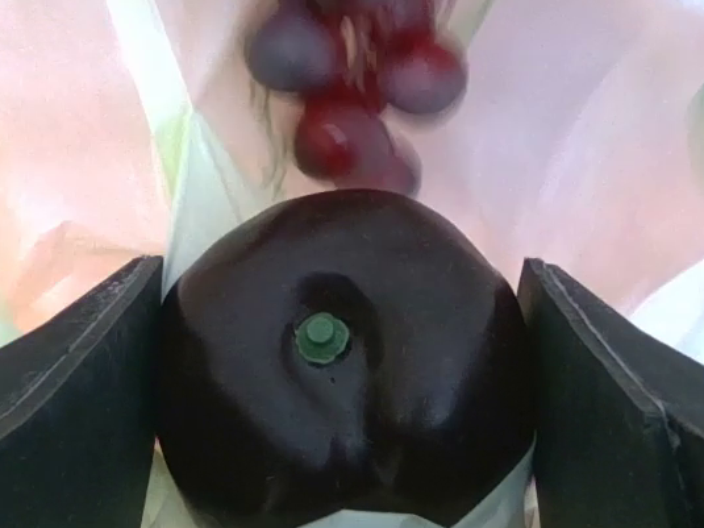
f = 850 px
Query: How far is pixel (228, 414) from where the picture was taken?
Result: It's roughly 0.116 metres from the lens.
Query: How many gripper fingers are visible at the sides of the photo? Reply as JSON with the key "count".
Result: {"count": 2}
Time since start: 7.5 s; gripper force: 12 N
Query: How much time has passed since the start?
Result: 7.5 s have passed since the start.
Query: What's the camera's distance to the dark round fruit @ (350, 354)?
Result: About 0.120 metres from the camera.
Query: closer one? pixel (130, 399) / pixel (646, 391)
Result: Pixel (646, 391) is in front.
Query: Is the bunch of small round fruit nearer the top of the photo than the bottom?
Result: Yes, the bunch is near the top of the photo.
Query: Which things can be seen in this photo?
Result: A big dark round object with a green nub, a bunch of red grape-like fruit, two dark gripper fingers and some pale, thin sheeting are in view.
